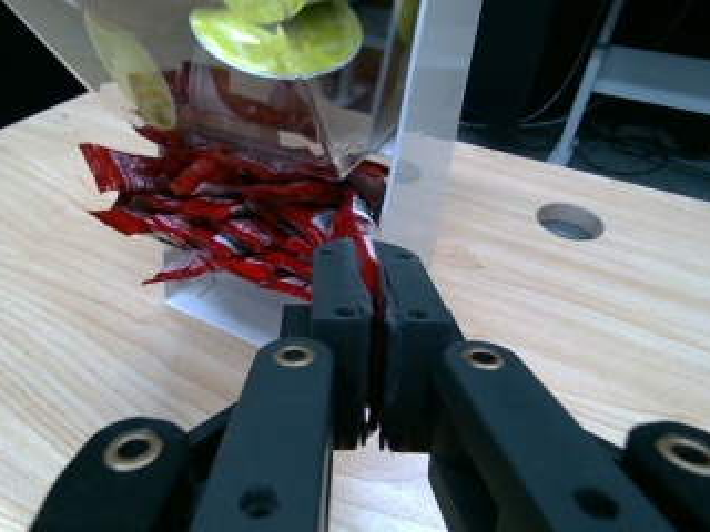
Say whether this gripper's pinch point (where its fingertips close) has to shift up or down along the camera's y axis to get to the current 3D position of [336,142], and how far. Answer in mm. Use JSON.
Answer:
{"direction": "up", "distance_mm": 49}

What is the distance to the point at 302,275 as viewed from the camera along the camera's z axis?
0.202 metres

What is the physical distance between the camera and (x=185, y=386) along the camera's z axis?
0.259 meters

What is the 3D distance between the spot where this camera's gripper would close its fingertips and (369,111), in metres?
0.098

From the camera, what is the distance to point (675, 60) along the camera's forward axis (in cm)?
166.2

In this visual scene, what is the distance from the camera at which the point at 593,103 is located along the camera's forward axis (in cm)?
195.9

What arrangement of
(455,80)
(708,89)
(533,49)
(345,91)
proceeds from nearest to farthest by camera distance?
(345,91) < (455,80) < (533,49) < (708,89)

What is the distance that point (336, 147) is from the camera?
0.167m

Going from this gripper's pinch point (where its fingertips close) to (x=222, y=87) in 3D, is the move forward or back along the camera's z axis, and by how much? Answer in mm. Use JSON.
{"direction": "forward", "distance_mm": 54}

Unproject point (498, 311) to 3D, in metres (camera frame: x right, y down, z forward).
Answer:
(0.090, 0.029, 0.314)

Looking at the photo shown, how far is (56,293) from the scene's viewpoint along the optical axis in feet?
1.014

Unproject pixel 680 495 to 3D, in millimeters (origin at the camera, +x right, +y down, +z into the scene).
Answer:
(34, 24, 53)

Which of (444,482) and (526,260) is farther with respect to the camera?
(526,260)

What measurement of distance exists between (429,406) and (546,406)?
0.022m

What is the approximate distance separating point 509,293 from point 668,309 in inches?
3.93

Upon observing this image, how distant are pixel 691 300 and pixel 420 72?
10.16 inches

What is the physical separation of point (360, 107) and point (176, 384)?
0.591 ft

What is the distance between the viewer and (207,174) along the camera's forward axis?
194 millimetres

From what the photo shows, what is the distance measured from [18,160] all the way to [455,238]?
0.411m

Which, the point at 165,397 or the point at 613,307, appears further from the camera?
the point at 613,307

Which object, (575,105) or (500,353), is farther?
(575,105)

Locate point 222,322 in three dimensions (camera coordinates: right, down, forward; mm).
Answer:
(-82, 35, 294)

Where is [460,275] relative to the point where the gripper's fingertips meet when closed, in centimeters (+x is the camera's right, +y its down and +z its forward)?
(7.1, 0.0, 22.5)

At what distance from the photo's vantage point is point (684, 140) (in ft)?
6.240

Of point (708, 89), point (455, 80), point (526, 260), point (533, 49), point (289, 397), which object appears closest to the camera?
point (289, 397)

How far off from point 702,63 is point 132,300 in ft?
6.528

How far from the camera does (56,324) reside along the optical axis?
0.947ft
